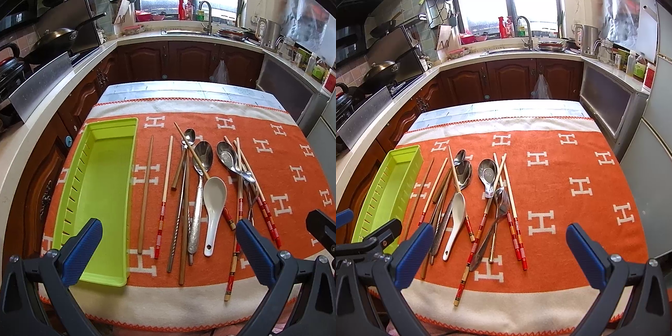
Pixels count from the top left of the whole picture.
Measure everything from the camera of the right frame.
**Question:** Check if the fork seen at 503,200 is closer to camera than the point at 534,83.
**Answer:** Yes

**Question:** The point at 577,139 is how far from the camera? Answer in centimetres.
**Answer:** 38.6

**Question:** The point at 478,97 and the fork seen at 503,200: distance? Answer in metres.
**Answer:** 1.101

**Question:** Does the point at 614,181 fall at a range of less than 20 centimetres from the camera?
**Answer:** No

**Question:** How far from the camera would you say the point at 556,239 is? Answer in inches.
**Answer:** 9.1

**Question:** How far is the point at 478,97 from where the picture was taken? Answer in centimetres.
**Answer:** 116.8

